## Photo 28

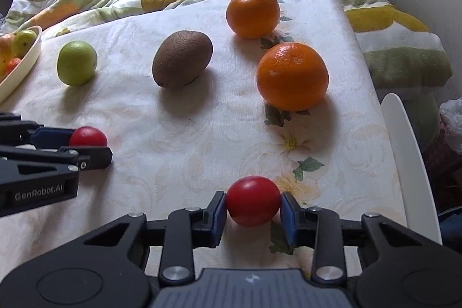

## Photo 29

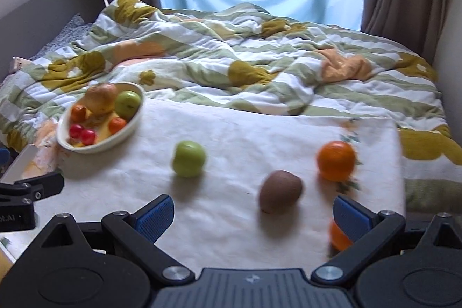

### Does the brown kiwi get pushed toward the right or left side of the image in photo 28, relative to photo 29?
left

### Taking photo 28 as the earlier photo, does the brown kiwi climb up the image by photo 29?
no

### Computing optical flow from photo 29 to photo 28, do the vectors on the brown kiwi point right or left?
left

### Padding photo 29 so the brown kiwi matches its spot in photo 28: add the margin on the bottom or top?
bottom

